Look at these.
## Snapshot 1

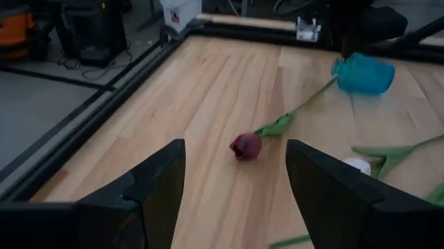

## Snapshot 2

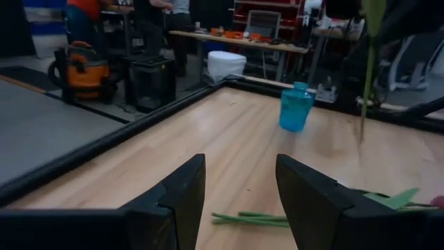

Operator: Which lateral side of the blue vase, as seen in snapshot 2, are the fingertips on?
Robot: left
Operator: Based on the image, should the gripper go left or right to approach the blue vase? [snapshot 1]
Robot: right
